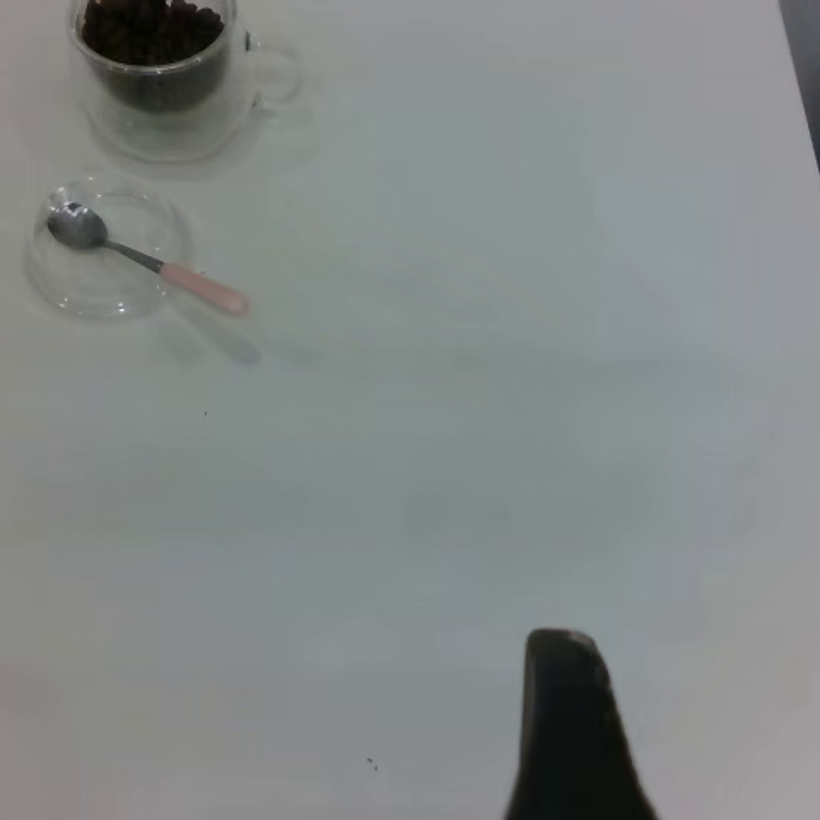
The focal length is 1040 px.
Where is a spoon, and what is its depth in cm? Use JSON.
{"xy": [74, 222], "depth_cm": 55.0}
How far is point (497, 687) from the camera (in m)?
0.45
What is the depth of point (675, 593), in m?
0.47
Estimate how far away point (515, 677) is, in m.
0.45
